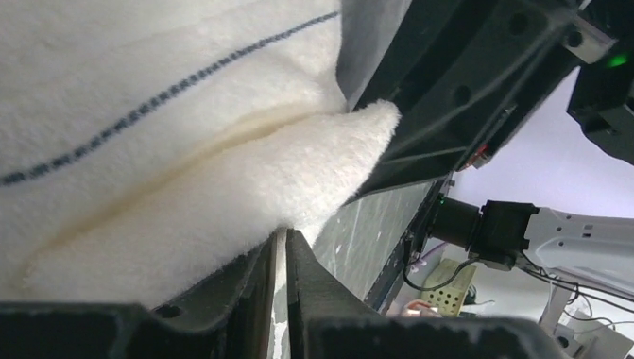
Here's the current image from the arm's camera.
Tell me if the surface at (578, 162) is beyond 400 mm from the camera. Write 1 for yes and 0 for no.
1
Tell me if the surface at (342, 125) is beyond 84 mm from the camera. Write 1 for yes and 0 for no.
1
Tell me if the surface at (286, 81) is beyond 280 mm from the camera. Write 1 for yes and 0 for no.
0
